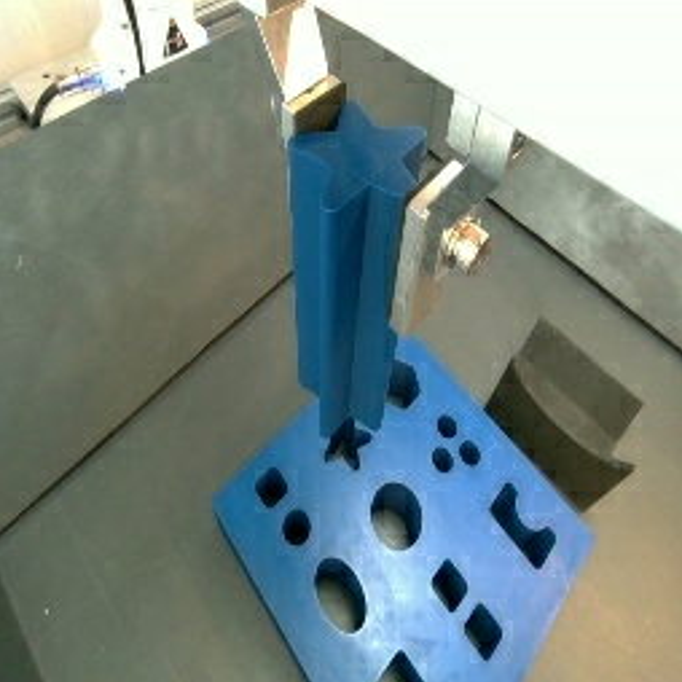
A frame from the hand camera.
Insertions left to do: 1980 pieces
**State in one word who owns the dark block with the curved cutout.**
Unknown

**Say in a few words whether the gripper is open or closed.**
Closed around an object

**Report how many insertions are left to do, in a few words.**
1980 pieces

**Give me the range from the camera to the tall star-profile plastic prism at column 347, row 294.**
About 138mm.

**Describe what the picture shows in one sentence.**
A robot gripper holds a tall blue star-shaped piece above a blue board with variously shaped holes, with a dark block with a curved cutout lying beside the board.

**From the camera's viewpoint, is the spot at pixel column 202, row 535 closer in than the spot at pixel column 514, row 312? Write 1 for yes and 0 for no.**
1

